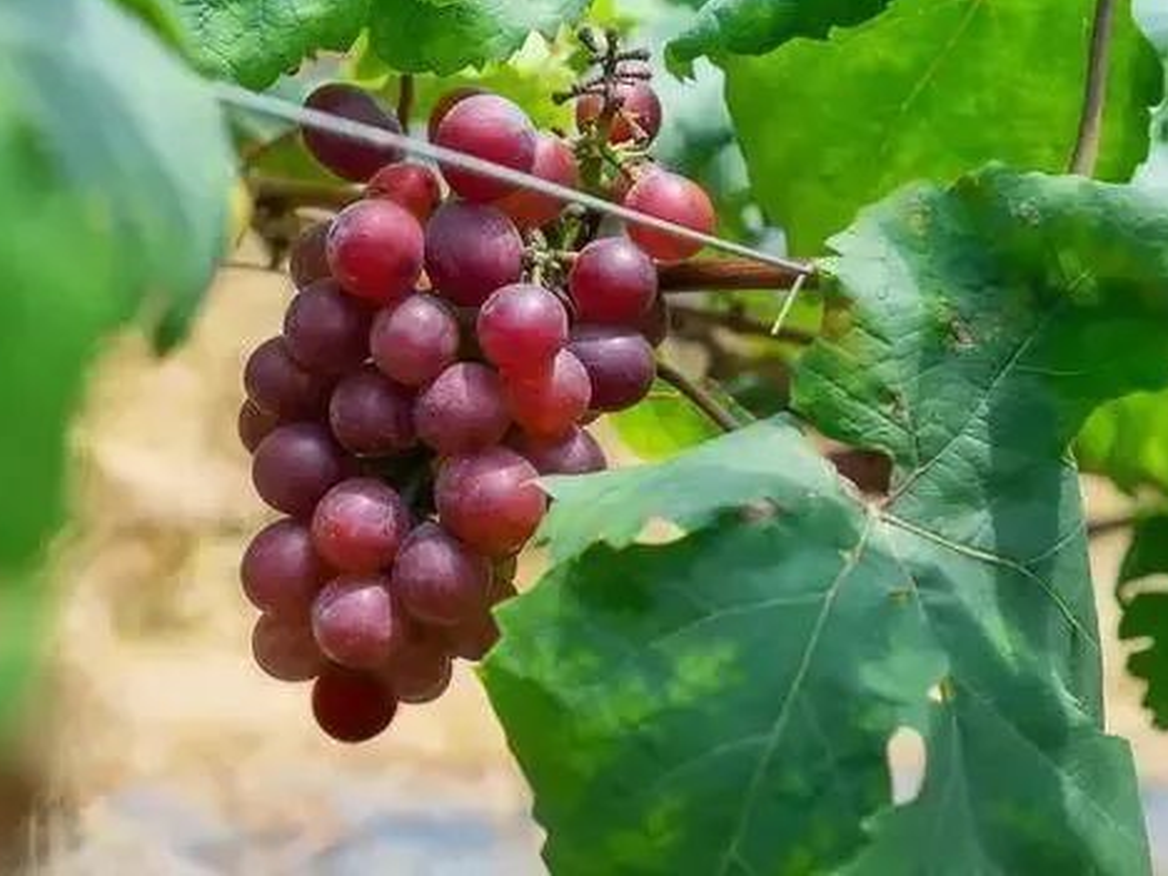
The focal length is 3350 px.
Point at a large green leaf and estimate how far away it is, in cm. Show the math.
Pixel: (854, 590)
Endpoints: (635, 869), (1154, 205)
Size in pixels = sqrt((1154 - 635)**2 + (869 - 205)**2) = 843 px
Physical size ~ 16.6 cm
Depth = focal length * physical size / size in pixels = 3350 * 16.6 / 843 = 66.0 cm
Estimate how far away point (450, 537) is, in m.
0.68
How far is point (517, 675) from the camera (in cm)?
64.6
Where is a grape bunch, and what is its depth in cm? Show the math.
Pixel: (445, 383)
Endpoints: (315, 717), (595, 43)
Size in pixels = sqrt((595 - 315)**2 + (717 - 43)**2) = 730 px
Physical size ~ 15.1 cm
Depth = focal length * physical size / size in pixels = 3350 * 15.1 / 730 = 69.3 cm
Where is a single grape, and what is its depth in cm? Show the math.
Pixel: (485, 143)
Endpoints: (472, 198), (497, 96)
Size in pixels = sqrt((497 - 472)**2 + (198 - 96)**2) = 105 px
Physical size ~ 2.2 cm
Depth = focal length * physical size / size in pixels = 3350 * 2.2 / 105 = 70.2 cm
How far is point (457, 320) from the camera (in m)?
0.69
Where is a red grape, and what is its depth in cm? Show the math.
Pixel: (490, 500)
Endpoints: (442, 467), (535, 530)
Size in pixels = sqrt((535 - 442)**2 + (530 - 467)**2) = 112 px
Physical size ~ 2.2 cm
Depth = focal length * physical size / size in pixels = 3350 * 2.2 / 112 = 65.8 cm
